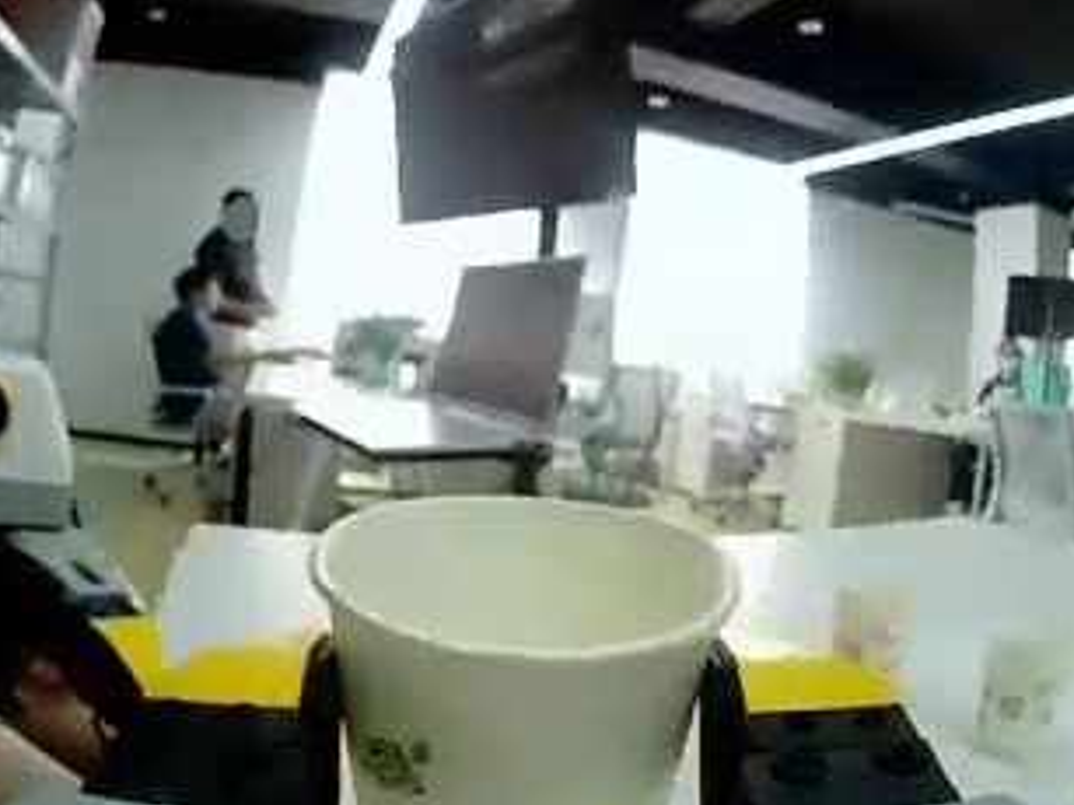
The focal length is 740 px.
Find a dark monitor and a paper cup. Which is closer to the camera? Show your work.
Dark monitor: pixel (505, 351), depth ≈ 111.7 cm
Paper cup: pixel (512, 796), depth ≈ 8.9 cm
Comparison: 8.9 < 111.7
Answer: paper cup
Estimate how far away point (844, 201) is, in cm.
606.9
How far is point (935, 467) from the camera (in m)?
4.196
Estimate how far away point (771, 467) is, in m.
4.529
